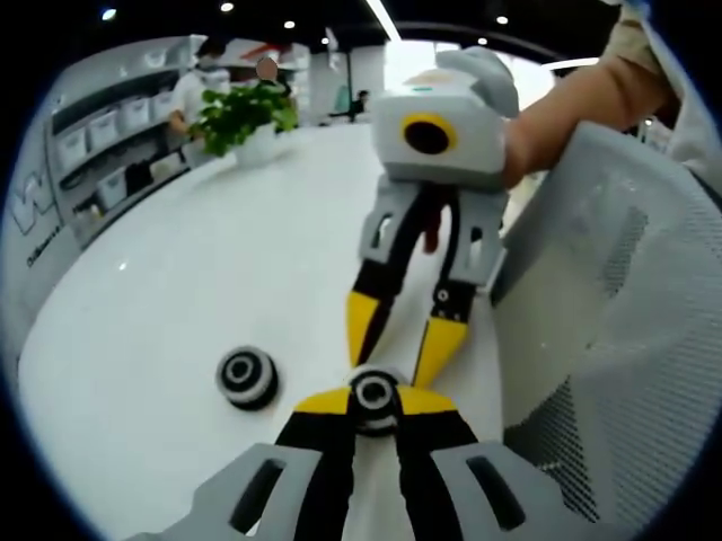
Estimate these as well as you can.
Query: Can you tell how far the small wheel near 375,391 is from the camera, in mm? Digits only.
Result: 126
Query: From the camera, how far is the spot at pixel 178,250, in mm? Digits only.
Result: 289
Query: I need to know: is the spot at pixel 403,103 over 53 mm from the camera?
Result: Yes
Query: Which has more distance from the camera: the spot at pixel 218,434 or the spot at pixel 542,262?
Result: spot at pixel 542,262
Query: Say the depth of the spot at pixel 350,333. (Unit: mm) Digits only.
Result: 143
